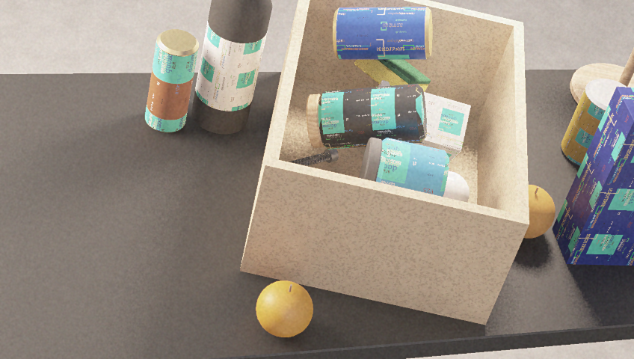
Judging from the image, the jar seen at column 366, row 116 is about 0.5 ft long.
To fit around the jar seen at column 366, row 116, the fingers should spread 0.2 ft.
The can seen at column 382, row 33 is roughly 0.2 ft across.
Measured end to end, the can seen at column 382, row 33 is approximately 0.4 ft.
